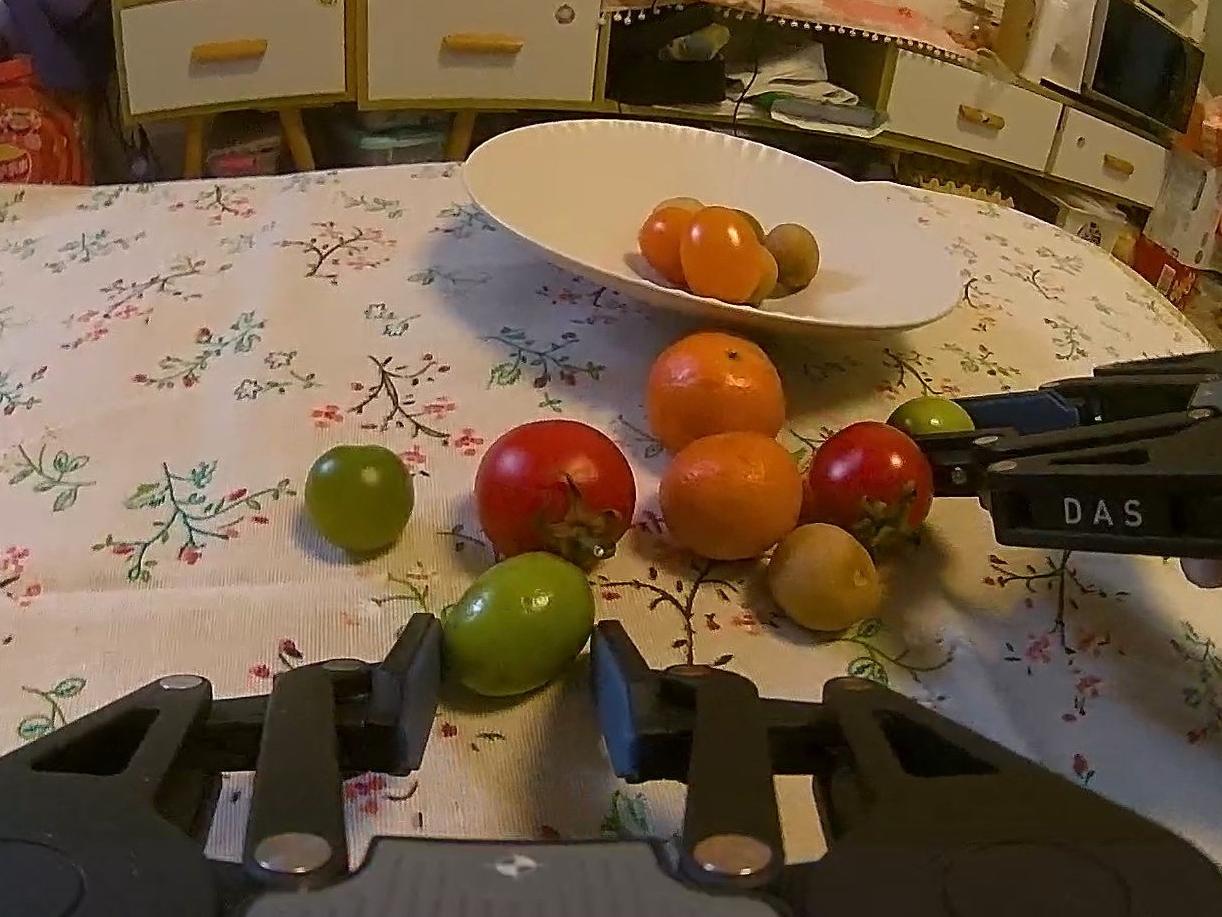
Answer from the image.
Which direction, left or right as seen in the image, should the oval green tomato at x=518, y=617 be nudged to get it farther from the yellow-brown fruit at x=825, y=577?

left

Suppose the yellow-brown fruit at x=825, y=577 slid a tiny bit right within the picture. Would its on-screen distance from the oval green tomato at x=518, y=617 grow?

yes

